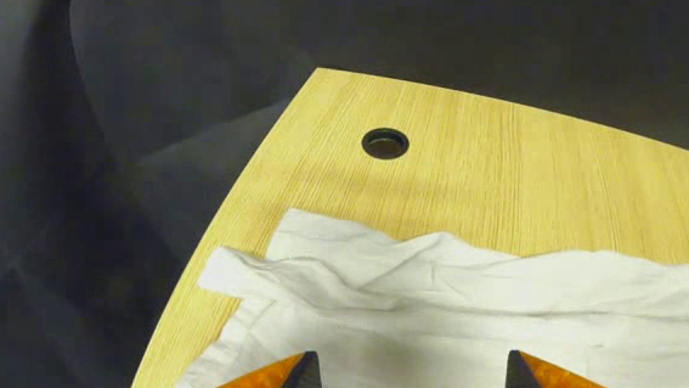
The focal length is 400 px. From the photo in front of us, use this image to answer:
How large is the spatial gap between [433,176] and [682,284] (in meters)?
0.33

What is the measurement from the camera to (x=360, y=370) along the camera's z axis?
278 millimetres

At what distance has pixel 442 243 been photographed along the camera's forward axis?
34.7 centimetres

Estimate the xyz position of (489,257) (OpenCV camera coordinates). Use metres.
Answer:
(0.130, 0.066, 0.331)

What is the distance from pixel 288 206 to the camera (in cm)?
41.0

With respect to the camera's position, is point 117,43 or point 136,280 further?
point 136,280

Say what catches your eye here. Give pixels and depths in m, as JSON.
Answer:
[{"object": "table", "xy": [563, 179], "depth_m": 0.422}]

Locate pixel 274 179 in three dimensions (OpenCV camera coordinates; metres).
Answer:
(-0.081, -0.019, 0.440)

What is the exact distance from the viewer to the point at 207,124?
22.06 inches

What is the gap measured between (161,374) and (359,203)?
0.906 ft

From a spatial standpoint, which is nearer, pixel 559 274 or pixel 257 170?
pixel 559 274

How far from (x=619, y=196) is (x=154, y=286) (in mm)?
780

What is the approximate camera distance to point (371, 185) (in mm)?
425

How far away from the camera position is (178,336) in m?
0.31

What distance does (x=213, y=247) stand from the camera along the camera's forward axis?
1.242 feet

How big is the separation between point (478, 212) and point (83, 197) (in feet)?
1.72

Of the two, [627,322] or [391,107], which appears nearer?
[627,322]

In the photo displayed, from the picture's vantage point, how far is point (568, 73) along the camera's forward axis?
427 millimetres
